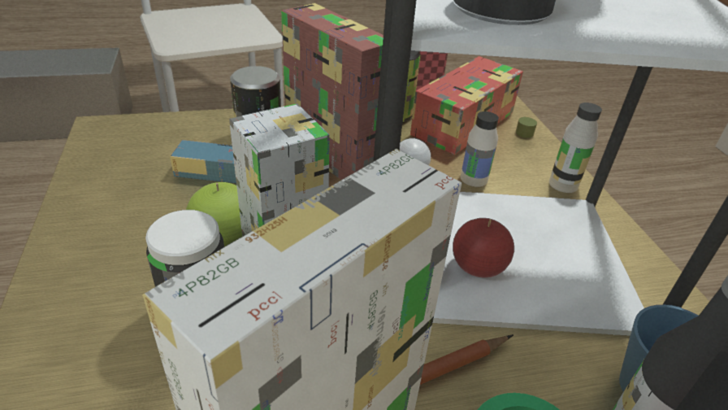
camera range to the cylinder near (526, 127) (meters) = 0.913
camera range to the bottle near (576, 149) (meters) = 0.759
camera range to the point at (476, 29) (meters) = 0.422
